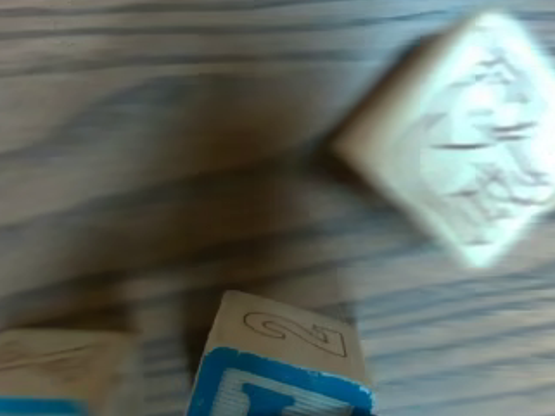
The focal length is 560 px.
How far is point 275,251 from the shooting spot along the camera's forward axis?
0.394 feet

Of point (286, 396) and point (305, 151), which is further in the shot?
point (305, 151)

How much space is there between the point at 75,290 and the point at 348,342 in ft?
0.197

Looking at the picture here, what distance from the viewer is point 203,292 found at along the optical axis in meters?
0.122

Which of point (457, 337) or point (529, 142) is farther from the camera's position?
point (457, 337)

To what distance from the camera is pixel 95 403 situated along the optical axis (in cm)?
9.7

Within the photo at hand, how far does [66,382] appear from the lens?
0.099 m

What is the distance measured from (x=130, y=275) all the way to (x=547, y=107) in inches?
3.42

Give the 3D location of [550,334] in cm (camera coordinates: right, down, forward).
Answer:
(6.2, 2.8, 12.1)

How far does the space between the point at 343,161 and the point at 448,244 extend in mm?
36

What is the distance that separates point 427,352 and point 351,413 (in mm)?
40

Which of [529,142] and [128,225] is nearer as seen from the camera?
[529,142]

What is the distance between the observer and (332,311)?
0.122 m

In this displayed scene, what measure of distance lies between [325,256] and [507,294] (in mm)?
41

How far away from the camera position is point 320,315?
12.1 centimetres

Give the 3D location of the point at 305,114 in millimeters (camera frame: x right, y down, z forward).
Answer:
(6, -19, 116)

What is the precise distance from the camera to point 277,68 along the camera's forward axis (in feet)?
0.377

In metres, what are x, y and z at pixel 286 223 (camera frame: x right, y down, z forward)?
(0.002, 0.003, 0.119)

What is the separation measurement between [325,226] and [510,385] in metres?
0.057

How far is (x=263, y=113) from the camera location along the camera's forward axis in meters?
0.116

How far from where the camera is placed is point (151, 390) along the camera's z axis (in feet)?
0.410
